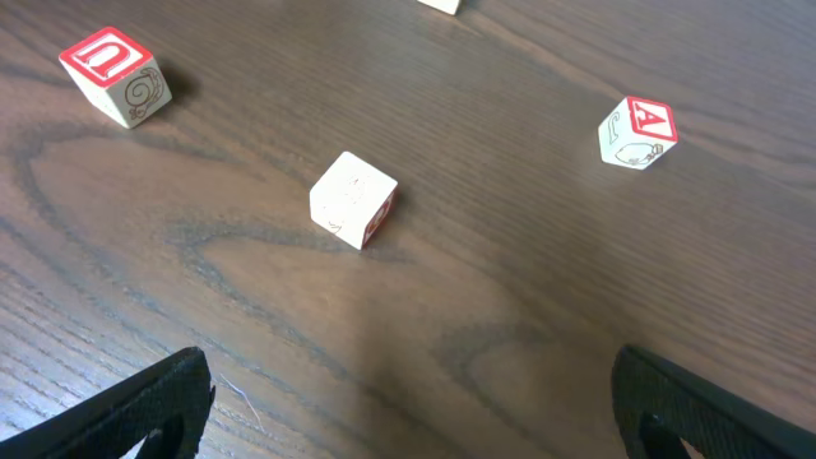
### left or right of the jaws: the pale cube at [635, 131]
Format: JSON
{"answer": "right"}

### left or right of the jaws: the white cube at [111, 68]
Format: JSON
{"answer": "left"}

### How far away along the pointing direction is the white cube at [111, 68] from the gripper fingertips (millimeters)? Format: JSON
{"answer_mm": 135}

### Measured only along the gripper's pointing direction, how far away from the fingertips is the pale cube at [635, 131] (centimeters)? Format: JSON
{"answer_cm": 17.0}

